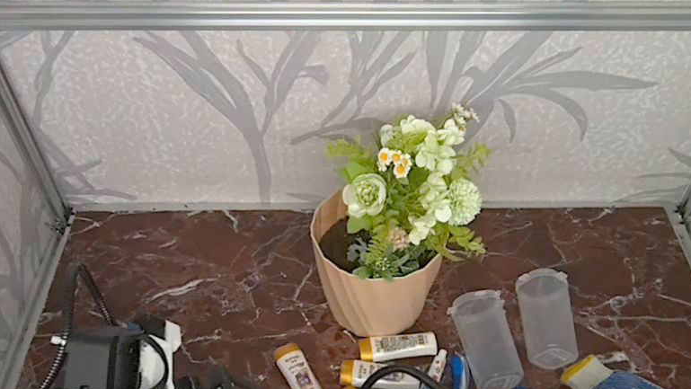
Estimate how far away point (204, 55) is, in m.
1.030
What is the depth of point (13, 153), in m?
1.121
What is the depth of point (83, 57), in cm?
103.0
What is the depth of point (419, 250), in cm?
93.6
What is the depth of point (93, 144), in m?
1.163
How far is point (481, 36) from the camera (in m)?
1.016
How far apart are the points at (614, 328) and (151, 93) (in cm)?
84.4
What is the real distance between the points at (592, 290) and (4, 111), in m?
1.007
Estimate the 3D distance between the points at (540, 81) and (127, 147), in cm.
71.5
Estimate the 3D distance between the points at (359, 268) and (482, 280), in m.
0.314
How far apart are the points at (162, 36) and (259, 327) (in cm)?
47.5
